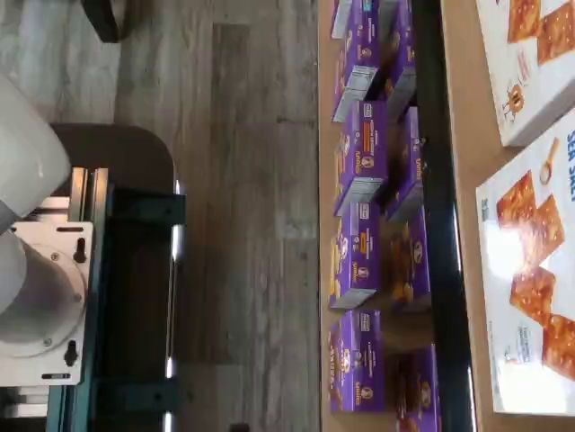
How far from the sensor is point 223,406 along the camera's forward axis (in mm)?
987

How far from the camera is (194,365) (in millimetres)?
1004

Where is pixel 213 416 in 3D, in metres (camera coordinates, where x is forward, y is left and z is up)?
(0.981, 0.147, -0.342)

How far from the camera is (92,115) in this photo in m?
1.15

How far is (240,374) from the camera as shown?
100.4 centimetres

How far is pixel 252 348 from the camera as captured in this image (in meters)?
1.02

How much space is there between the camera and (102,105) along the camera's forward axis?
1.16 metres

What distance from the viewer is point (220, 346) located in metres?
1.02

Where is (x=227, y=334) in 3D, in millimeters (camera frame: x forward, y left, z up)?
(1024, 127, -205)

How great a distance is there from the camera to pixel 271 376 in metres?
1.01

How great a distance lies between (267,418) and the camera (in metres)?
0.99
